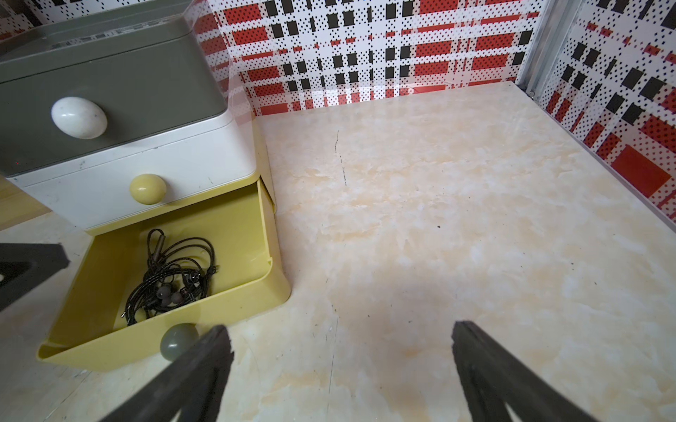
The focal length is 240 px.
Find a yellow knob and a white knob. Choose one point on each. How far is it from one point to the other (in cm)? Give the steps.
Yellow knob: at (146, 189), depth: about 22.9 cm
White knob: at (78, 118), depth: about 17.6 cm
Gap across the image: about 4.6 cm
Depth gap = 22.9 - 17.6 = 5.3 cm
Total distance = sqrt(gap across the image^2 + depth gap^2) = sqrt(4.6^2 + 5.3^2) = 7.0 cm
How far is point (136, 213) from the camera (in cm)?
26.2
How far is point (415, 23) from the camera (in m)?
0.453
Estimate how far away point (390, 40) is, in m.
0.475
